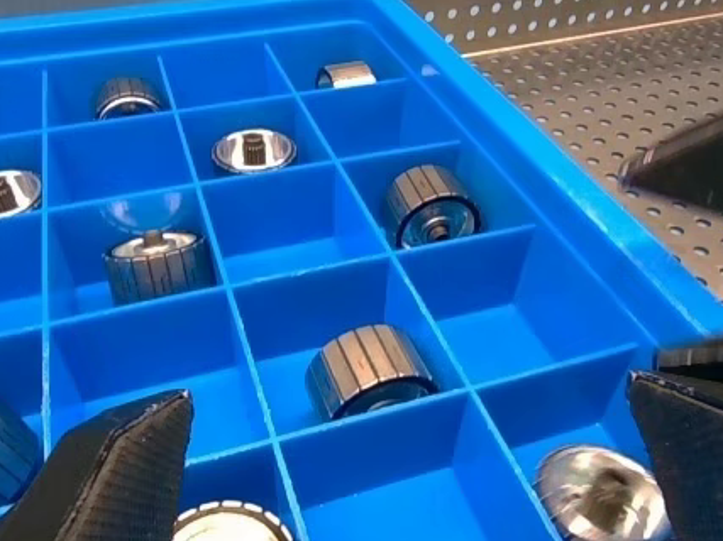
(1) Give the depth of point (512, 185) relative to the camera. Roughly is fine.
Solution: The camera is 23 cm from point (512, 185).
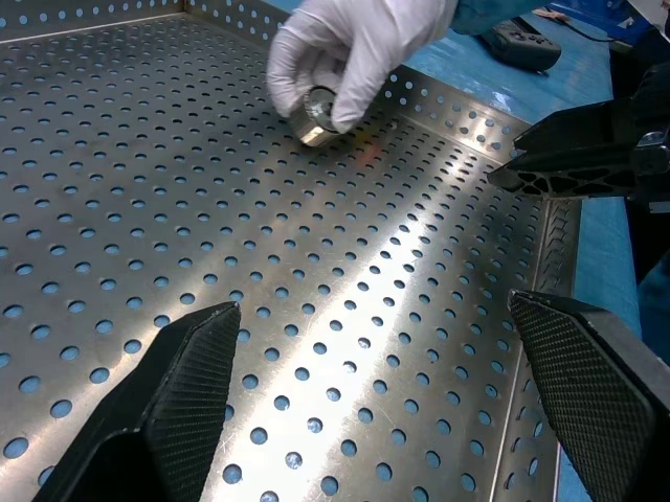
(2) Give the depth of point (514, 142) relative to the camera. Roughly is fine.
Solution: The camera is 27 cm from point (514, 142).
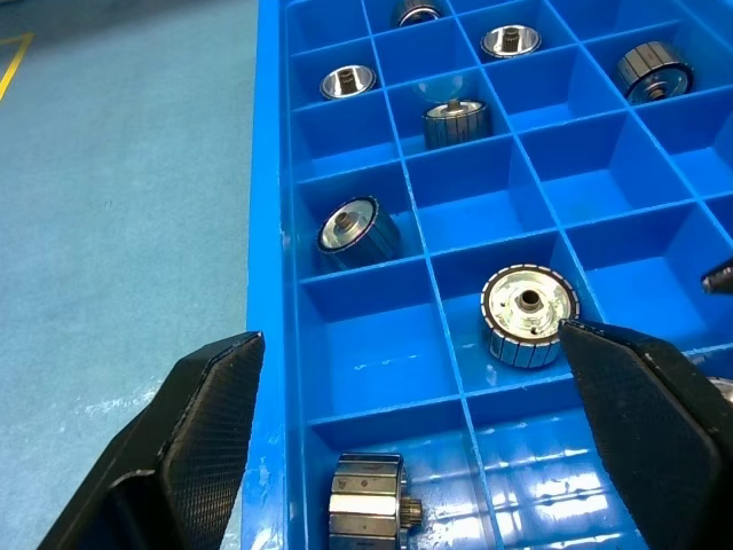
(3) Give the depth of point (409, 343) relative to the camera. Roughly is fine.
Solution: The camera is 19 cm from point (409, 343).
